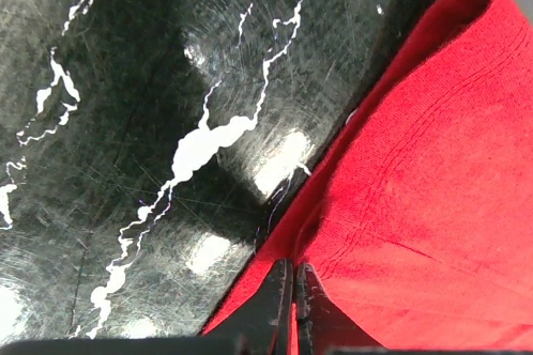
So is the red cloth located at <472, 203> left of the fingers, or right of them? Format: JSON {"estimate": "right"}
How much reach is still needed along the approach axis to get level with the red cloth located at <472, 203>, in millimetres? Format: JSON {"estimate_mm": 46}
